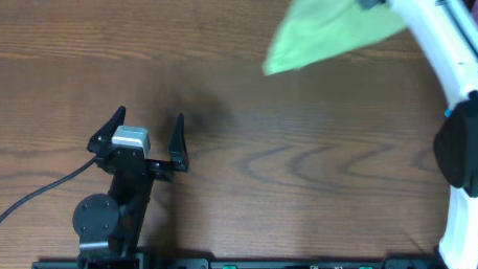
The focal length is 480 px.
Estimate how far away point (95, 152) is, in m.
0.711
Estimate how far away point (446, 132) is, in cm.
51.6
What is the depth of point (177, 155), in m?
0.691
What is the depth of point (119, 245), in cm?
61.0
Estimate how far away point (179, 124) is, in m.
0.726
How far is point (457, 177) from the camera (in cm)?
52.1
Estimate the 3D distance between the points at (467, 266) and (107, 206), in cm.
47.8
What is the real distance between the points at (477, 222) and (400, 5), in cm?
28.0
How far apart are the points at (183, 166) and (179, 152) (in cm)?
4.2
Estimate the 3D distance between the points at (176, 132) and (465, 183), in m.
0.411
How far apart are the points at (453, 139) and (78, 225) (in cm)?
44.7
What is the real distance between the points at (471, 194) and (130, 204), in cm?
44.3
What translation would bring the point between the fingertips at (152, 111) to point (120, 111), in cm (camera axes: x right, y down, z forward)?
-4.6, 0.0, -1.0
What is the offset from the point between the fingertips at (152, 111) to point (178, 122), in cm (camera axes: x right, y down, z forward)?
4.5, 1.6, -2.0
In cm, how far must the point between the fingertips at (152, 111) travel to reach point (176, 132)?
6.4
